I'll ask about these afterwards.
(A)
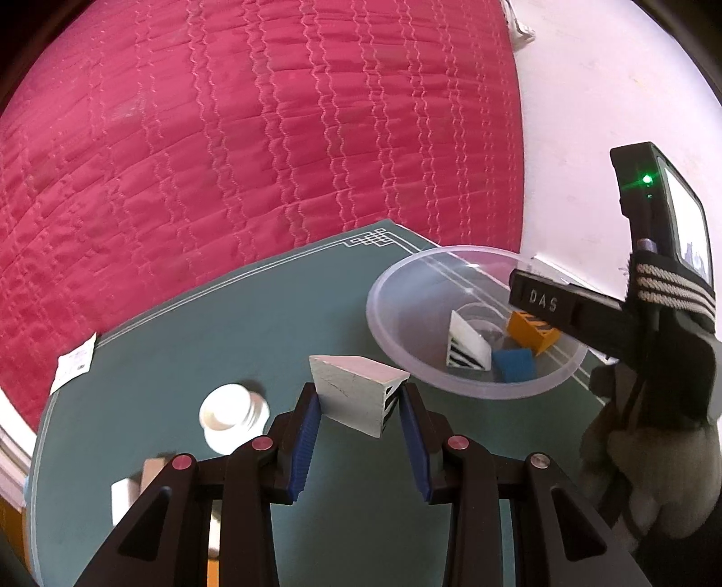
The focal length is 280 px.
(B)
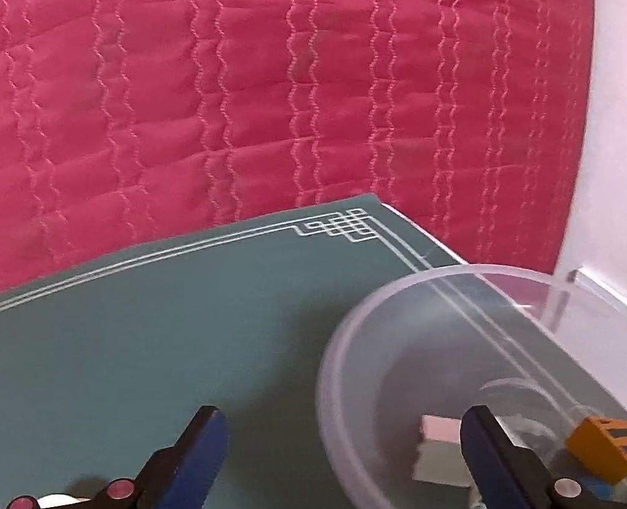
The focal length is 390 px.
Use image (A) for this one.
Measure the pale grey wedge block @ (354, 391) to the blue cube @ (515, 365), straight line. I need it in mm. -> About 170 mm apart.
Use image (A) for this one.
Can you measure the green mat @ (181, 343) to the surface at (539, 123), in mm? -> That's roughly 964 mm.
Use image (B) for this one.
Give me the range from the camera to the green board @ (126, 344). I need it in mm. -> I'd estimate 260 mm.
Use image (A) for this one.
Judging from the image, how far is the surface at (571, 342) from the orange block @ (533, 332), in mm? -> My estimate is 65 mm.
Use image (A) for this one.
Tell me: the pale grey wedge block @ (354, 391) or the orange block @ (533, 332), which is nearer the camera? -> The pale grey wedge block sits closer.
